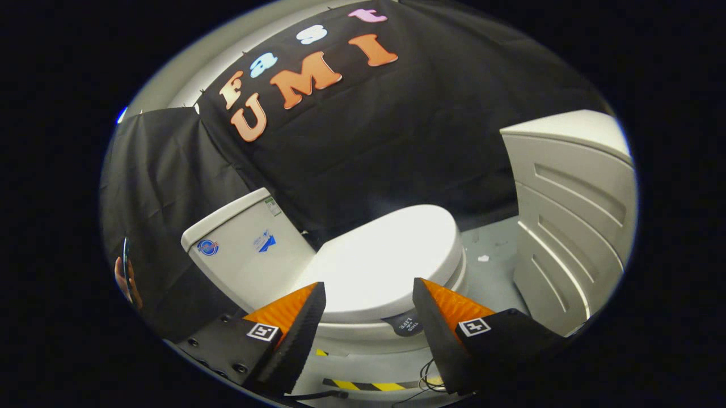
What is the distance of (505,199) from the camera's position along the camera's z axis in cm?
105.2

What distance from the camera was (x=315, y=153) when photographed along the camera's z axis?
1.138 meters

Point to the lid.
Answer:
[385,260]

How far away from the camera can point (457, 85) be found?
72.5 centimetres

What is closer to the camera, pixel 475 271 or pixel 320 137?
pixel 475 271

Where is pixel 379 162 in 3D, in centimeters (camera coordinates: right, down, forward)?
(7.1, -31.5, 110.7)

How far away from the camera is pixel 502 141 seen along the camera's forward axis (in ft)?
2.773

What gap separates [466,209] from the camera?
3.859 feet

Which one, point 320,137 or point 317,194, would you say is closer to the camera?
point 320,137

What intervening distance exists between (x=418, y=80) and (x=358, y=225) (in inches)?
49.04

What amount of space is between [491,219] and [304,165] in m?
1.442

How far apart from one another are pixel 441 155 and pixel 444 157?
0.024 metres

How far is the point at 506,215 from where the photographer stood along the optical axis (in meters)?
1.078

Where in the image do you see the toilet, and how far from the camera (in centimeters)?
(256, 255), 47.0 centimeters

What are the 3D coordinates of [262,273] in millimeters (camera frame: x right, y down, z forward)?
(-319, 233, 450)

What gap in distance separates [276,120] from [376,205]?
101.1 cm

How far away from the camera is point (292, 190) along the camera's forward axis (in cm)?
134.2

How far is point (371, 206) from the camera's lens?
4.262 feet

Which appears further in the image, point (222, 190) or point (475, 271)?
point (222, 190)
